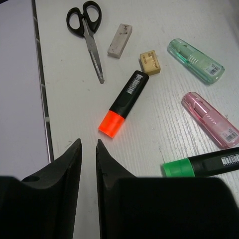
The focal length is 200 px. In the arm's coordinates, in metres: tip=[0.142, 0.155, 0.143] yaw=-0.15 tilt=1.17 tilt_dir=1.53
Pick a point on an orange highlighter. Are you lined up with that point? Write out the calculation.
Orange highlighter: at (124, 103)
Where the gripper would land if it went straight down: (115, 159)
Offset right in the picture ≈ 0.016 m
Offset up in the picture ≈ 0.076 m
Picture right, in the arm's axes = (cos(yaw), sin(yaw)) = (cos(-0.15), sin(-0.15)) = (0.989, -0.149)
Picture up, in the arm's axes = (-sin(yaw), cos(yaw)) = (0.149, 0.989)
Move = offset right × picture right + offset up × picture up = 0.016 × (0.989, -0.149) + 0.076 × (0.149, 0.989) = (0.027, 0.073) m
New position = tip + move = (0.142, 0.155) + (0.027, 0.073) = (0.169, 0.228) m
Length of the move = √(0.027² + 0.073²) = 0.078 m
Lined up (within 0.02 m)? 0.078 ≥ 0.02, so no
